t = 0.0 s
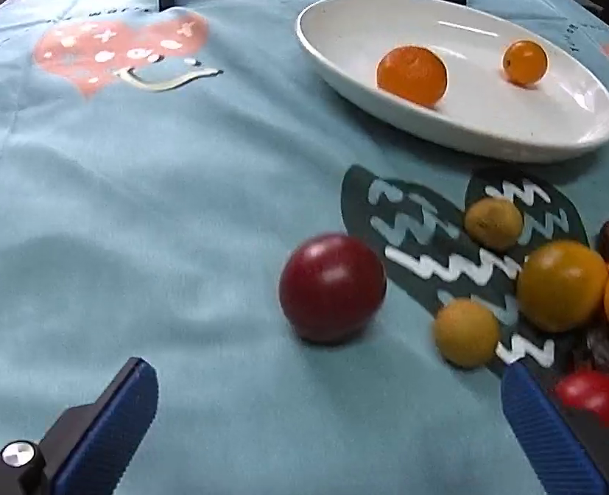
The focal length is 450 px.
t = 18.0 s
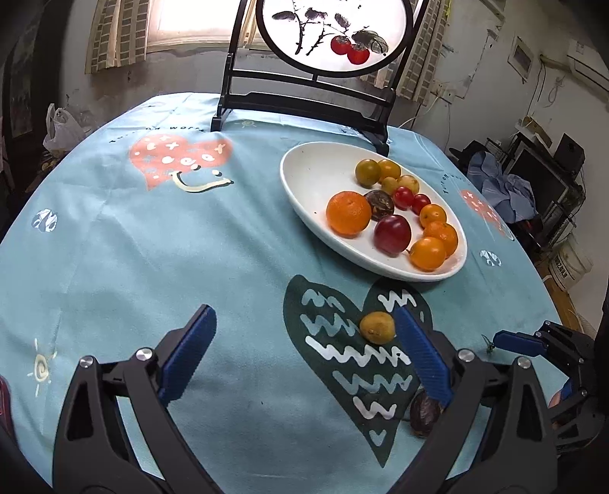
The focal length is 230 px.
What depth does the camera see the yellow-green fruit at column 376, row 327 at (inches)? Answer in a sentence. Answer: It's 6.3 inches away.
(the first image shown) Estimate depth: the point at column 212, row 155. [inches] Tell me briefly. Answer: 9.6 inches from the camera.
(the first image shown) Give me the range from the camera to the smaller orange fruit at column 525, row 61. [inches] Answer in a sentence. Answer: The camera is 12.5 inches from the smaller orange fruit at column 525, row 61.
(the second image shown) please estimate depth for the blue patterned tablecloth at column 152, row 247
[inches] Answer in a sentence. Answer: It's roughly 6.9 inches from the lens.
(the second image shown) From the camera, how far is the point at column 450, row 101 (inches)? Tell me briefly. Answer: Looks like 37.7 inches.
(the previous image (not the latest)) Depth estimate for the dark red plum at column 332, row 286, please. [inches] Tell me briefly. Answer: 6.1 inches or so.
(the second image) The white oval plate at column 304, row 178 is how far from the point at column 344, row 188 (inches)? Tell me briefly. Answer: Roughly 2.2 inches.
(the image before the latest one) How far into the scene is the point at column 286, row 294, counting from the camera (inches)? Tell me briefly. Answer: Estimated at 6.3 inches.
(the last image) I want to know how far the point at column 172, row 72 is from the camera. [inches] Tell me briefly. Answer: Estimated at 28.9 inches.
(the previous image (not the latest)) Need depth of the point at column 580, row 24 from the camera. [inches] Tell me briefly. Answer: 18.7 inches or so.
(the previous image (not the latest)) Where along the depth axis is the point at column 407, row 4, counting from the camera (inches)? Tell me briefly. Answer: Maybe 15.1 inches.
